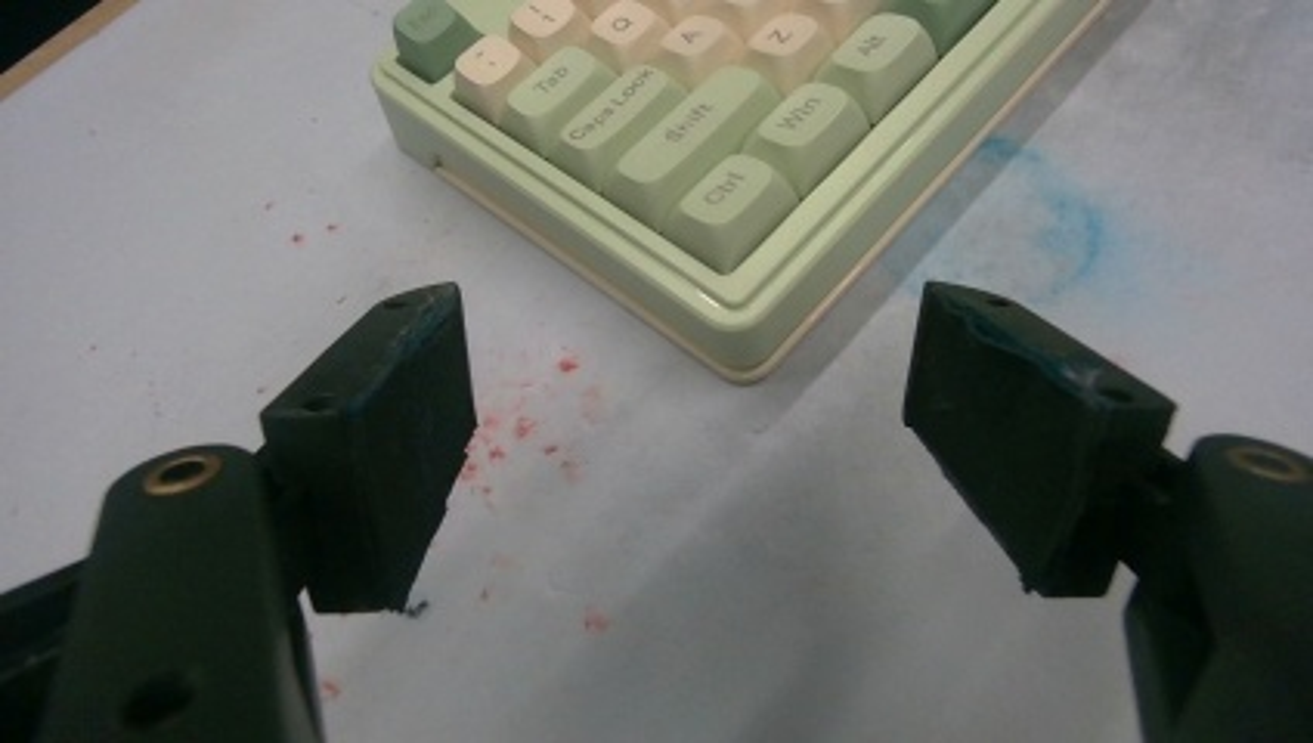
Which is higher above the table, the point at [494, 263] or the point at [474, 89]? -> the point at [474, 89]
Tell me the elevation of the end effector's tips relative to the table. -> approx. 3.7 cm
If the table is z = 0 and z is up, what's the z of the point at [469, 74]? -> approx. 3.5 cm
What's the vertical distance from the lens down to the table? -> approx. 12.7 cm
